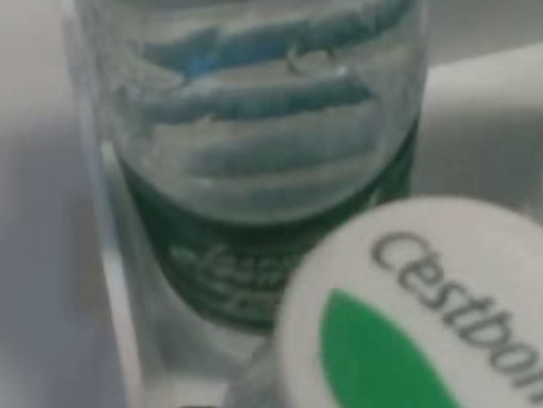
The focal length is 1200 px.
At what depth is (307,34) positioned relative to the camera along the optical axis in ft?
0.594

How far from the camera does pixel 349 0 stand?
18.0cm

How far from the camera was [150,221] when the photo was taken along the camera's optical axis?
0.241 metres

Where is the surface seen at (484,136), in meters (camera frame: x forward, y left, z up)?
(0.329, -0.056, 0.018)

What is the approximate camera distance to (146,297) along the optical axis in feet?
0.964

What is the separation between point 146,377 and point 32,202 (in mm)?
100

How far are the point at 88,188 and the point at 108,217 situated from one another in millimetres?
85

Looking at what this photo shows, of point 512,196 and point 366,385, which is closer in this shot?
point 366,385

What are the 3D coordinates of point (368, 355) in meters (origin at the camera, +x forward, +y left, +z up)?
(0.125, -0.010, -0.016)

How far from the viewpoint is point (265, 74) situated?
0.186 metres

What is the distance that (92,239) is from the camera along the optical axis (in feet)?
1.055

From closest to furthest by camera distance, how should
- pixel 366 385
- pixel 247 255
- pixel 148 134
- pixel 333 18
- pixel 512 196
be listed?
pixel 366 385
pixel 333 18
pixel 148 134
pixel 247 255
pixel 512 196

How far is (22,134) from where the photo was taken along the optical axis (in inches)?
13.17

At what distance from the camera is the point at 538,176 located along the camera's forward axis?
32.4cm

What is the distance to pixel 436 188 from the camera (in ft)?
1.060

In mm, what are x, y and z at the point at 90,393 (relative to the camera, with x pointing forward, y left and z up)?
(304, 46, -49)

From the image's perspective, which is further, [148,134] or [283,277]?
[283,277]

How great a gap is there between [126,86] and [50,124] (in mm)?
146

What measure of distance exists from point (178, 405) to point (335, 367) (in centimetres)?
18.0

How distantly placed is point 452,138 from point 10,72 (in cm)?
12.5

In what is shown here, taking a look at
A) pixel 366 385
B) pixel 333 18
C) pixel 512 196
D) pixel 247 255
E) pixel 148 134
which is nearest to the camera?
pixel 366 385

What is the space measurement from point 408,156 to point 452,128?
0.322ft
